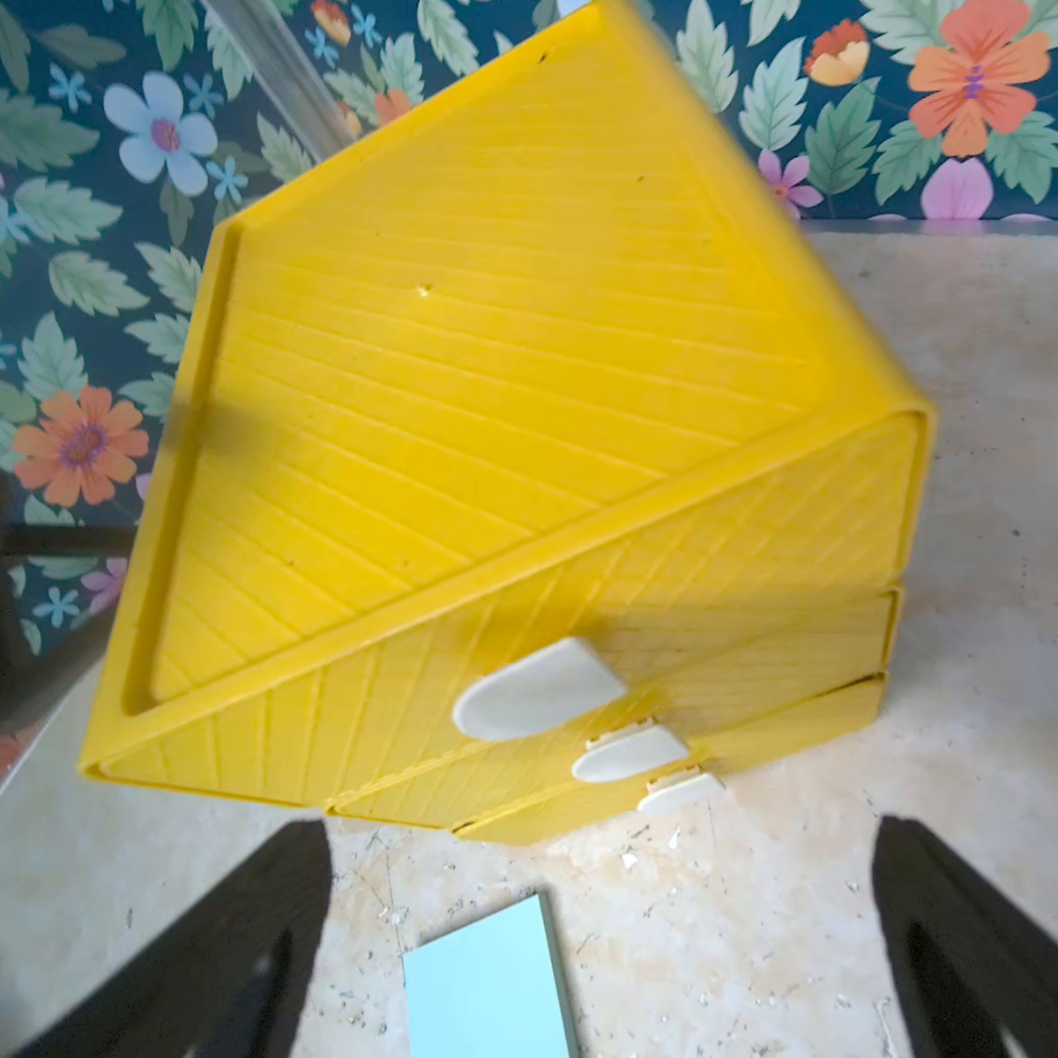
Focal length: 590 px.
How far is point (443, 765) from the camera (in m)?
0.17
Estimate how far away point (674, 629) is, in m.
0.14
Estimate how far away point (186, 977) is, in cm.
7.2
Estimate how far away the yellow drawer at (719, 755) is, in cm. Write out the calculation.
Actual span ≈ 17.9 cm
Edge pixels: (482, 840), (880, 699)
Apparent span = √((880 - 482)² + (840 - 699)²) = 422 px
Depth = focal length · actual span / apparent span = 590 · 17.9 / 422 = 25.0 cm
